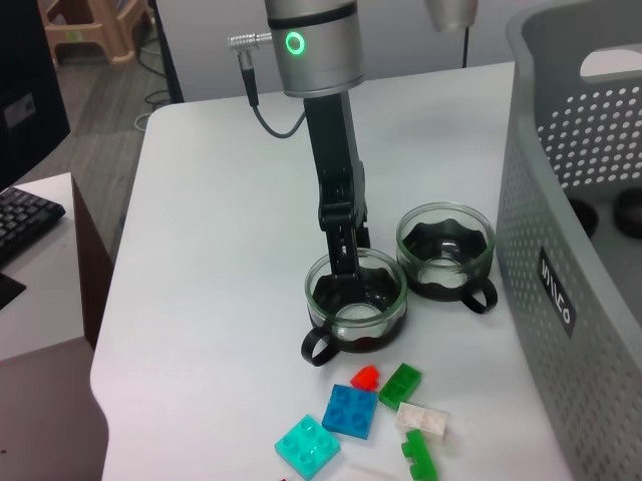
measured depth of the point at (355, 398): 16.4in
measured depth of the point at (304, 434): 15.8in
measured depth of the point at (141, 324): 19.4in
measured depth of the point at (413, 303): 18.9in
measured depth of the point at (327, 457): 15.4in
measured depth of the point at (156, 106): 81.0in
